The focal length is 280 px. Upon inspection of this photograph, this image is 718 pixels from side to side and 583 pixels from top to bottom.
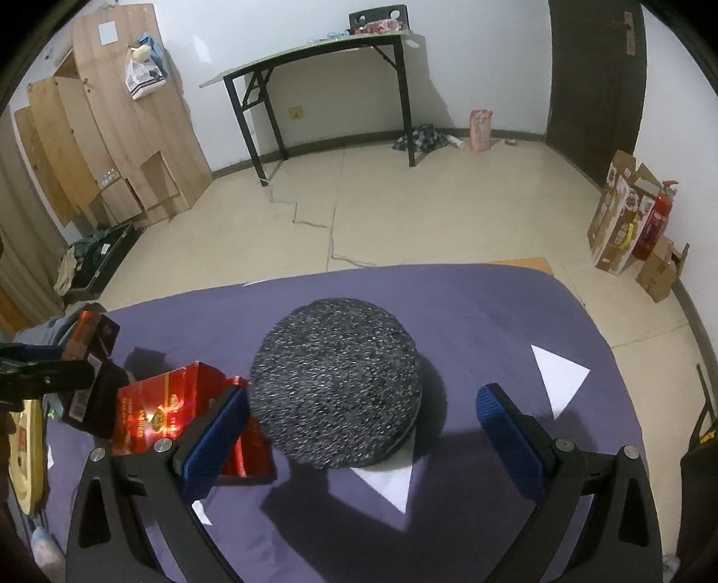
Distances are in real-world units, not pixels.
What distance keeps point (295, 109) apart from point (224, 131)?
55.3cm

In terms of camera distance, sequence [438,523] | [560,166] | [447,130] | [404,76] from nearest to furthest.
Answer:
[438,523], [404,76], [560,166], [447,130]

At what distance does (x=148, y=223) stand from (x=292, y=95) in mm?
1370

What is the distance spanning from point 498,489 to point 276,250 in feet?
3.654

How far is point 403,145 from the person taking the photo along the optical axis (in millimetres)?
1501

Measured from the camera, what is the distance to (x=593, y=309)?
0.728 m

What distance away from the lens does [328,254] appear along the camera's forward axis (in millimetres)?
1030

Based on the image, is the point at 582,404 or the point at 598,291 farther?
the point at 598,291

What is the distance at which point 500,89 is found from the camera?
4.215 ft

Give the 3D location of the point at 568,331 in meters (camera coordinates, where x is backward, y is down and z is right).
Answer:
(-0.150, 0.019, 0.141)

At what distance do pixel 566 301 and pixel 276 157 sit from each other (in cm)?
201.8

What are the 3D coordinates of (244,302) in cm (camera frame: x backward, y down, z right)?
(-27.3, 0.0, -12.4)

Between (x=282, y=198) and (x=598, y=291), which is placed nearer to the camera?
(x=598, y=291)

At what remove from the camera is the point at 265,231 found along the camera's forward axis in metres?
1.184

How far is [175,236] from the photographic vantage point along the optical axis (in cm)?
136.0

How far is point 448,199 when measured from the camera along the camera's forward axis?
1.162 metres

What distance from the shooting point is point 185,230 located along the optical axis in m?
1.373
